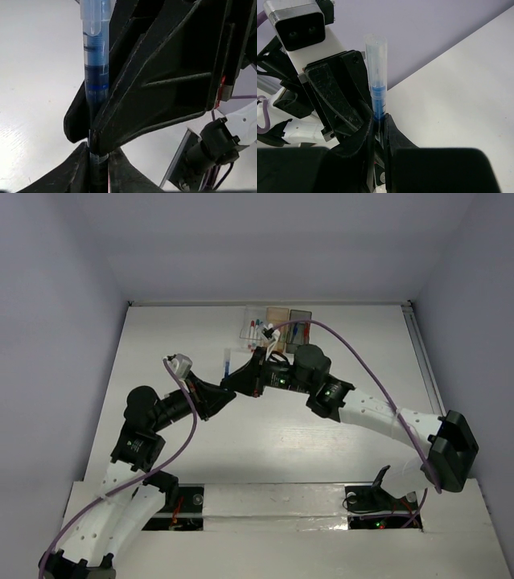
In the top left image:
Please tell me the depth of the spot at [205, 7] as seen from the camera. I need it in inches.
5.2 inches.
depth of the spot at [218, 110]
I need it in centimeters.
86.0 centimeters.
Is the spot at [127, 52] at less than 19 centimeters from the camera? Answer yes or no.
Yes.
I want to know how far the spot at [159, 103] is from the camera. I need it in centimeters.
13.7 centimeters.
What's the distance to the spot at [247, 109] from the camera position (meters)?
0.501 meters.
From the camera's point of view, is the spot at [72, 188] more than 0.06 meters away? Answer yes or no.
Yes.
